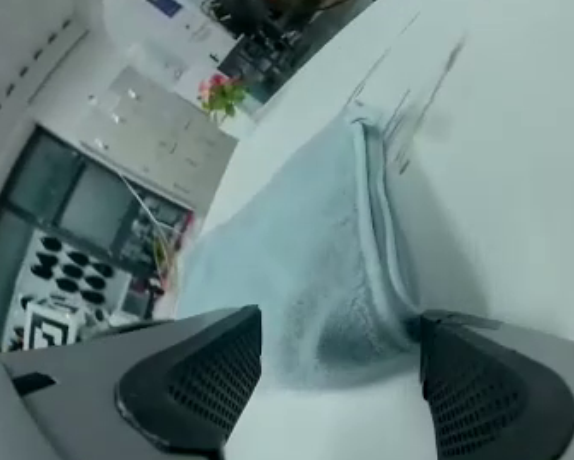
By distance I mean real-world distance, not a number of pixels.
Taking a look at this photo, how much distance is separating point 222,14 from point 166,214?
288.0 cm

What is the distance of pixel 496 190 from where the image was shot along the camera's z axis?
0.295 feet

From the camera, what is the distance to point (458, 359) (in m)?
0.060

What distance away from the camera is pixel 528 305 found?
0.067 metres

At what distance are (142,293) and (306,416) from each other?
3.415m

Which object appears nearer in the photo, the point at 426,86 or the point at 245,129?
the point at 426,86

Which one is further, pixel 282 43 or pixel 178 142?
pixel 282 43

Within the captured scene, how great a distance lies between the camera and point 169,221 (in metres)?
3.089

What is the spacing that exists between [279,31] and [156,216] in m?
3.134

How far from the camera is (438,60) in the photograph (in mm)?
149

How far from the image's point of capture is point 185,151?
2576 mm

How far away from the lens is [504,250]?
0.080 metres

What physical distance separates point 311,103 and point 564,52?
0.305 meters

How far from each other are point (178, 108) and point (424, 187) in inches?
116.10

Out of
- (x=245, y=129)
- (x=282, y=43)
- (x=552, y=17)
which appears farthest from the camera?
(x=282, y=43)

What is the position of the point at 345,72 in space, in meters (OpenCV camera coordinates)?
(0.070, -0.200, 0.284)

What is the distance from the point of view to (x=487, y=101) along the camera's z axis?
104 mm

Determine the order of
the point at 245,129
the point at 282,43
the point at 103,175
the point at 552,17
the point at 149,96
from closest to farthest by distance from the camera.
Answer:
the point at 552,17, the point at 245,129, the point at 149,96, the point at 103,175, the point at 282,43

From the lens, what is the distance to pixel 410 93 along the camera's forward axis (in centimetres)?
16.4

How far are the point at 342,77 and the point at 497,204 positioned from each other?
0.273m

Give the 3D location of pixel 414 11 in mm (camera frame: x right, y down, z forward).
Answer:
(138, -251, 208)

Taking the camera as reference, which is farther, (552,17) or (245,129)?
(245,129)

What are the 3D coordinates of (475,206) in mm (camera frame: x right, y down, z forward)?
(85, -8, 97)
